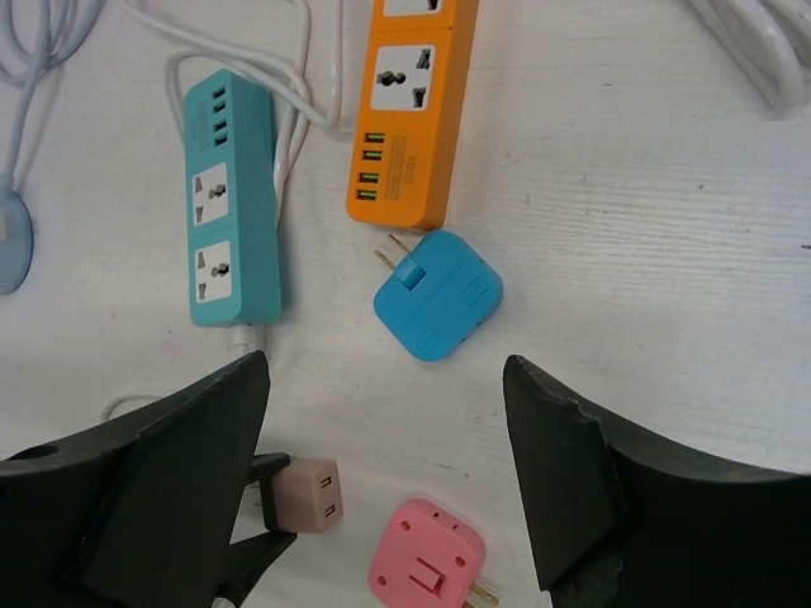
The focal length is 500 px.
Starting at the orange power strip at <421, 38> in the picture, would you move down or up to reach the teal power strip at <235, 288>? down
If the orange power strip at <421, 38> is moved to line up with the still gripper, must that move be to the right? no
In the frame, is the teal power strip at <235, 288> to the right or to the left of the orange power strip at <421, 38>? left
